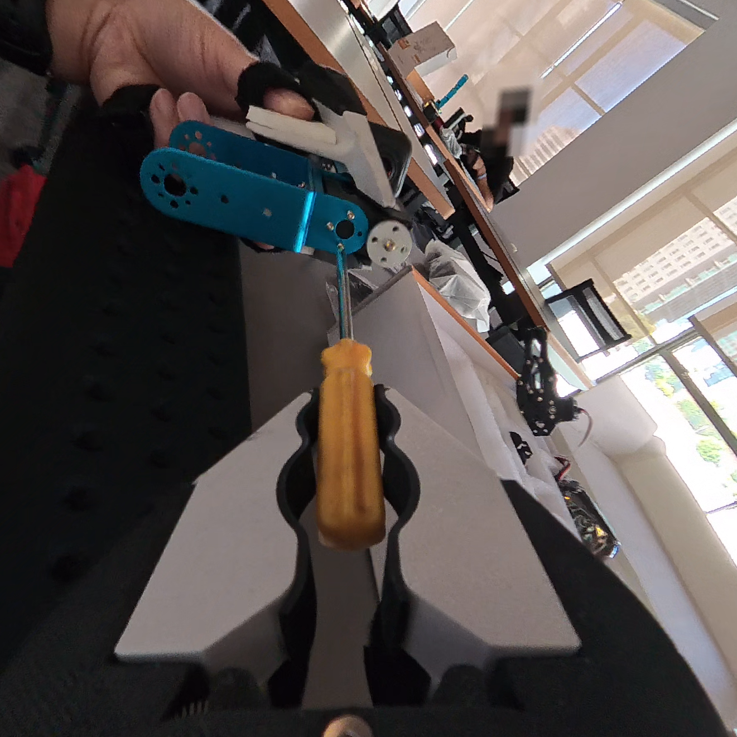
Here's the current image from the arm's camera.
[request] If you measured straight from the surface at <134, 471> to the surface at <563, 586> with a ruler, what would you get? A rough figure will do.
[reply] Around 14 cm.
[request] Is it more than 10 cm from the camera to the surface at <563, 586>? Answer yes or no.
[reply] no
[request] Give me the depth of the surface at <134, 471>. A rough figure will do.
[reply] 15 cm, roughly.
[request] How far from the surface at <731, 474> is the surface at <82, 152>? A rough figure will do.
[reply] Just about 383 cm.
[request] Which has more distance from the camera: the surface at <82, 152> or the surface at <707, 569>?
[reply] That would be the surface at <707, 569>.
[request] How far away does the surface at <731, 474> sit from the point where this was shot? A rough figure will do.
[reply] Its depth is about 297 cm.
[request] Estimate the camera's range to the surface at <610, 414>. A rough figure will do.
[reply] Somewhere near 58 cm.
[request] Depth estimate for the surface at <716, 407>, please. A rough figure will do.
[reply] 319 cm or so.
